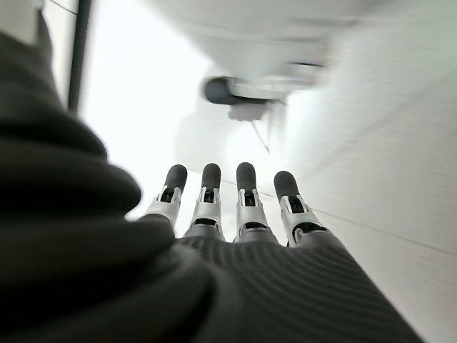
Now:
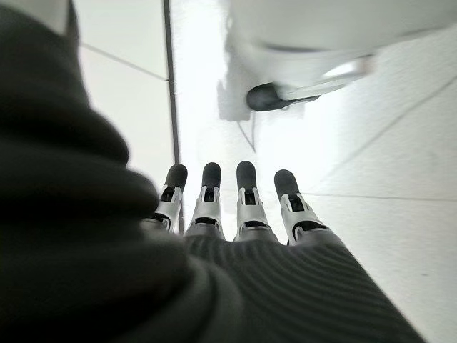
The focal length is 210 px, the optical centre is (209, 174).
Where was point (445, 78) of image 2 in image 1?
[345, 95]
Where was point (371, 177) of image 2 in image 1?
[261, 170]
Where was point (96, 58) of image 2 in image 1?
out of view
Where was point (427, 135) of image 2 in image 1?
[315, 144]
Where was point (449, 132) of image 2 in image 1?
[334, 147]
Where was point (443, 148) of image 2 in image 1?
[325, 160]
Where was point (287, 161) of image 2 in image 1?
[195, 136]
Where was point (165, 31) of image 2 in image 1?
out of view
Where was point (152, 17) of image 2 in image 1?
out of view
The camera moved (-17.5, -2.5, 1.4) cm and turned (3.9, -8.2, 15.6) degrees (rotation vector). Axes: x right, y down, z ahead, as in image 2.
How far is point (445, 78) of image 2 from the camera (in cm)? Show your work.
Match in image 1: (345, 95)
Lens distortion: too large to triangulate
Estimated depth ≈ 40.7 cm
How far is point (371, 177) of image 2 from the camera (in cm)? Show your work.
Match in image 1: (261, 170)
Lens distortion: small
Corrected for the turn = (261, 170) rotated by (-3.9, 8.2, -15.6) degrees = (293, 166)
Shift in x = 293 − 371 = -78 px
Pixels from centre = 293 − 209 = 84 px
Depth = (focal length × move right − pixels from centre × move ahead) / shift = (210 × (-17.5) − 84 × 1.4) / (-78) = (-3675 − 117.6) / (-78) = -3792.6 / (-78) = 48.6 cm
